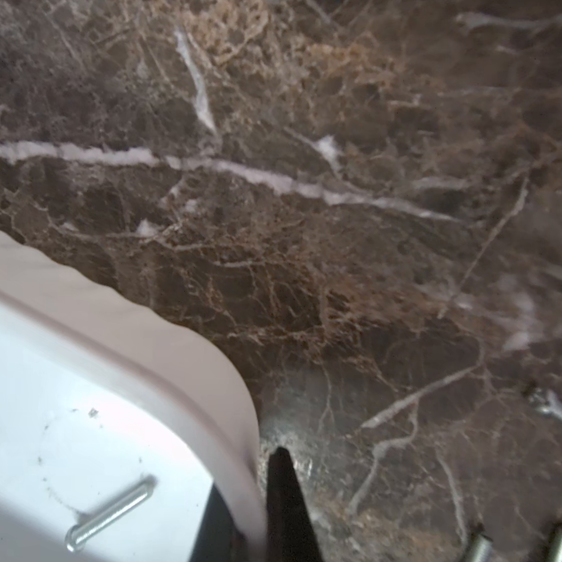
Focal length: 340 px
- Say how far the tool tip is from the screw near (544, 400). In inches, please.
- 4.0 in.
